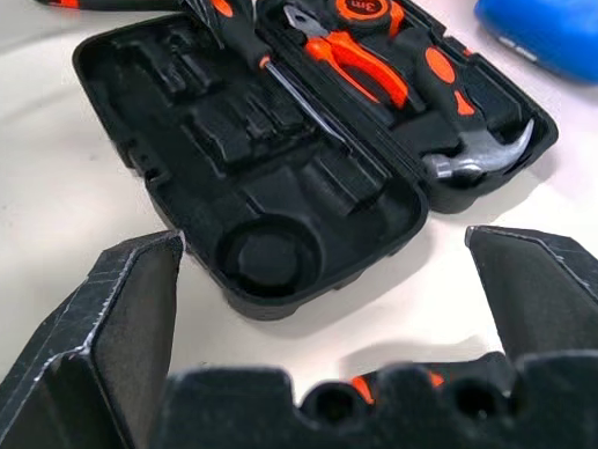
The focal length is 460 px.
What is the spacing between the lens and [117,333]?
0.213 ft

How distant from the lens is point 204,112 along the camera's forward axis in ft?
0.982

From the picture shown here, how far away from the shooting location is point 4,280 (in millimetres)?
231

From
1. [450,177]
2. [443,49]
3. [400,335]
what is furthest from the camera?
[443,49]

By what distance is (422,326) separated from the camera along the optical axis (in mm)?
252

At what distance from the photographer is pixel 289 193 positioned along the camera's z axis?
0.268 m

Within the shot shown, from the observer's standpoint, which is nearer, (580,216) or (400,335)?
(400,335)

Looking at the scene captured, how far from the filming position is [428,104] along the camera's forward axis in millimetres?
334

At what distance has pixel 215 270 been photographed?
0.227m

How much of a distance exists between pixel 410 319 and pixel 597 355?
197 millimetres

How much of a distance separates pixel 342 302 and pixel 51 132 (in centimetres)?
21.3

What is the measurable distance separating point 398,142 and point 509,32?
201mm

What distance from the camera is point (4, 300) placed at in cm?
22.5

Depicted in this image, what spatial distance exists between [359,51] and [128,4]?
18.3 cm

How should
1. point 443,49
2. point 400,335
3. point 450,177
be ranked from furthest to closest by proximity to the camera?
point 443,49 → point 450,177 → point 400,335

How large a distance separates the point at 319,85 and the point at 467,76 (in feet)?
0.409

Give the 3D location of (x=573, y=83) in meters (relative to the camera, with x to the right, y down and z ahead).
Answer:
(0.254, -0.130, 0.423)

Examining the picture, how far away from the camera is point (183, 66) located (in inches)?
12.73

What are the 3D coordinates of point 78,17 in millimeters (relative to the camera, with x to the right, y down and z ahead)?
(-177, -166, 365)

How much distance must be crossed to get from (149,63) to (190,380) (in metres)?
0.303

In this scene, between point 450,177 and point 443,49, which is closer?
point 450,177

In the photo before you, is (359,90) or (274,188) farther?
(359,90)

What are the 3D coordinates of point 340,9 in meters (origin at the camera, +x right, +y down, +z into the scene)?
(0.034, -0.173, 0.370)
